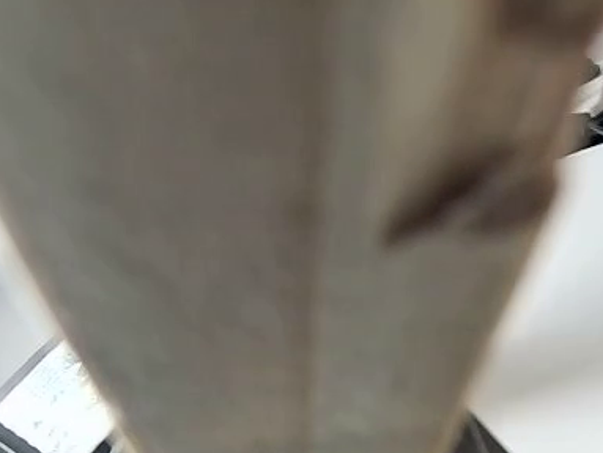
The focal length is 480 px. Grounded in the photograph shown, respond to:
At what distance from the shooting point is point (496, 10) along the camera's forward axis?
0.125ft

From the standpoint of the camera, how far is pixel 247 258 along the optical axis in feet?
0.138

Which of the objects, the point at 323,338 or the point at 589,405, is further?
the point at 589,405

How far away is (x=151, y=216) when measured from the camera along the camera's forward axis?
0.133ft

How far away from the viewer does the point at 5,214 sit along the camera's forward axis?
0.040 meters

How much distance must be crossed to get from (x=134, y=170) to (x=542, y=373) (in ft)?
0.918

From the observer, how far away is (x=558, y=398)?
24.1cm

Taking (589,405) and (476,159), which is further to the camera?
(589,405)

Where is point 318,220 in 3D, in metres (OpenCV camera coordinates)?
(0.001, 0.000, 0.041)

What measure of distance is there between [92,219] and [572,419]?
25.9 cm

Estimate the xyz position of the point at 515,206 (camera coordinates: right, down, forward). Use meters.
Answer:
(0.018, -0.002, 0.042)

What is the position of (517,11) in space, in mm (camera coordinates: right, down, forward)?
(16, -15, 38)

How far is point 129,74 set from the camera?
0.038m

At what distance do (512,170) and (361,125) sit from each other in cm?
1.3

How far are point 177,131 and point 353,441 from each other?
0.120 ft

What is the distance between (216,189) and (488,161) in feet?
0.074

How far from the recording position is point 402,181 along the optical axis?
41 millimetres

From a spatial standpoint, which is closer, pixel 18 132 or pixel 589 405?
pixel 18 132

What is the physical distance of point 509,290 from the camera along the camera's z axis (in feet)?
0.148

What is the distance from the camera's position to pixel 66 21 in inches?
1.45
